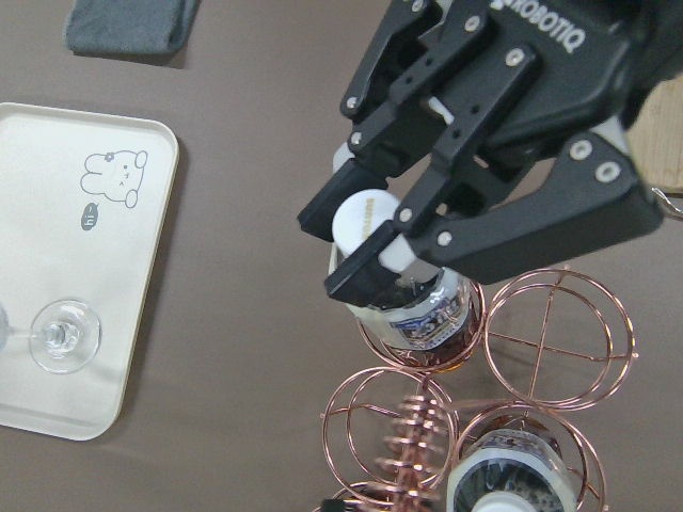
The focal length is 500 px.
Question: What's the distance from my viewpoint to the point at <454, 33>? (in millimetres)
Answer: 165 mm

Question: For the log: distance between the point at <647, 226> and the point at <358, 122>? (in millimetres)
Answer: 119 mm

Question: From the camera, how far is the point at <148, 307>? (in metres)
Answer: 0.469 m

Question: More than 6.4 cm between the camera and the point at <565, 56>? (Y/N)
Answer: Y

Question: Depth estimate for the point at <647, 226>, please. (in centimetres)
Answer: 12.3 cm

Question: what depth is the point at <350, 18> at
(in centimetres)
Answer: 50.8 cm

